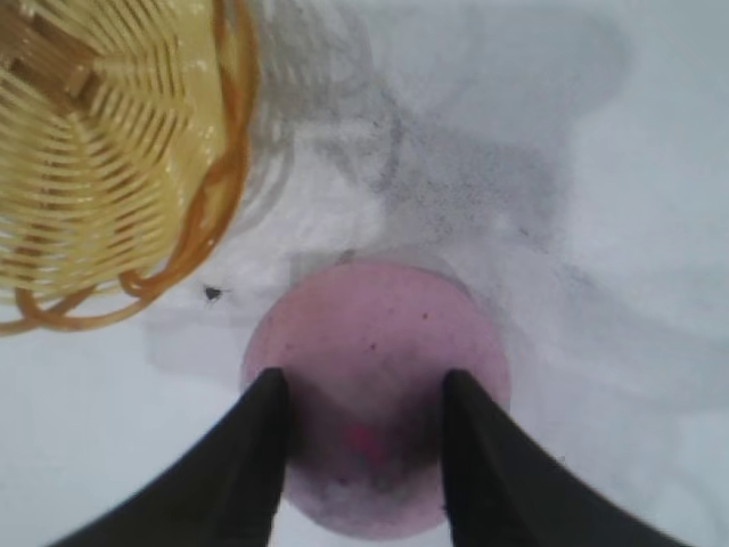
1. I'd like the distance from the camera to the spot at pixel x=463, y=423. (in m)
0.102
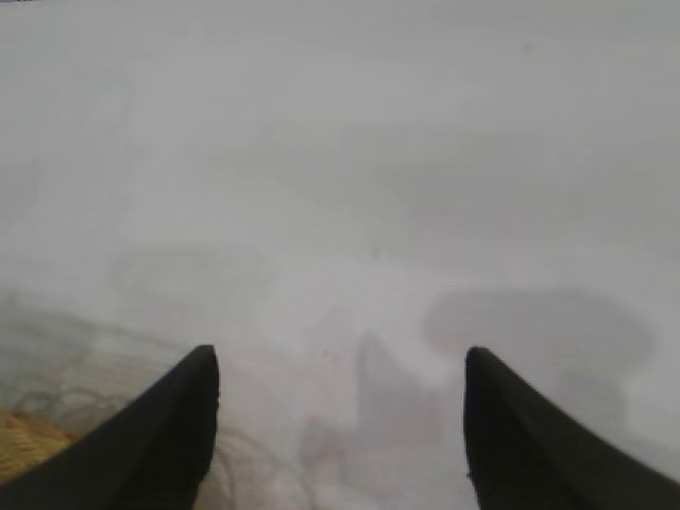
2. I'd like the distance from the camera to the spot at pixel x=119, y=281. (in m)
0.296
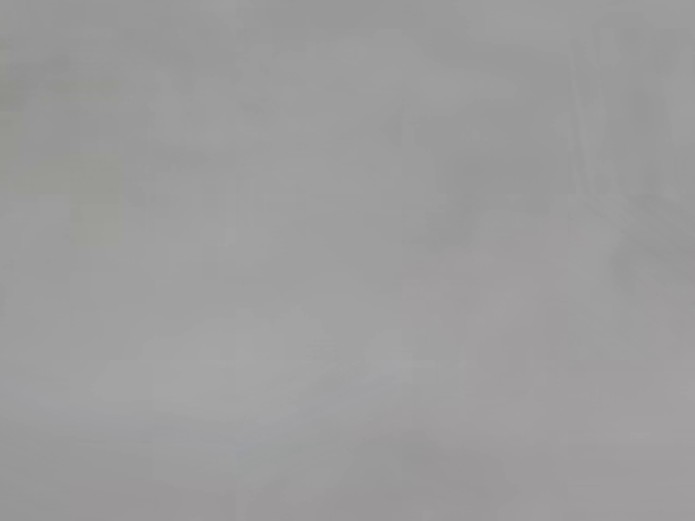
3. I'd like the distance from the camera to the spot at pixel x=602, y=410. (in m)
0.414
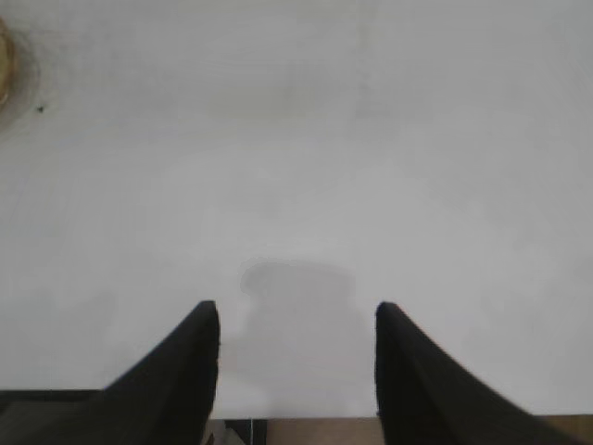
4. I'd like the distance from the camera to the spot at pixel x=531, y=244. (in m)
0.402
